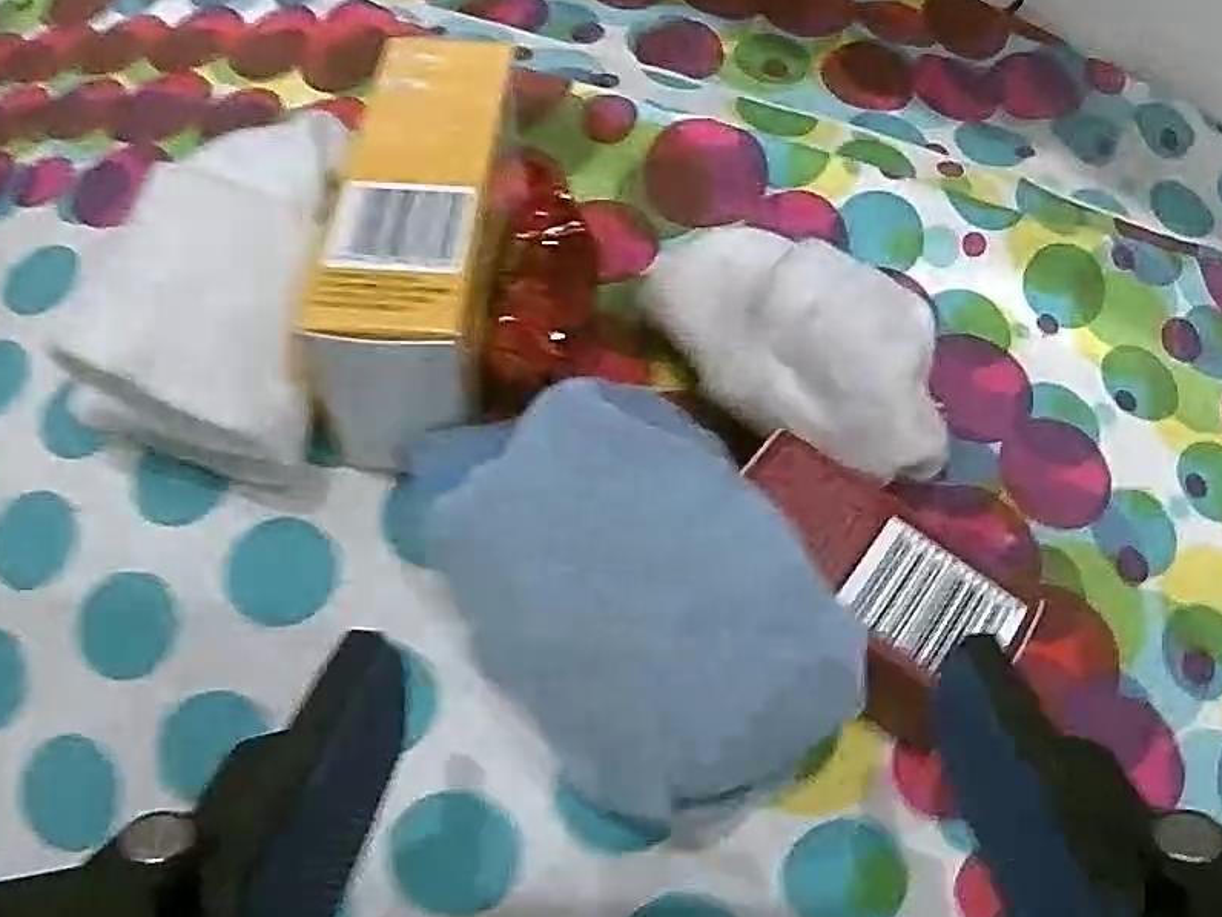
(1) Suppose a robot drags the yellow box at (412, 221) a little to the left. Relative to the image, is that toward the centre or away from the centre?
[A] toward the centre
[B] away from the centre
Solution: [B]
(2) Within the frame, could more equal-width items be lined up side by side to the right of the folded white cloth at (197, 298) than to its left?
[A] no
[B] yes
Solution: [B]
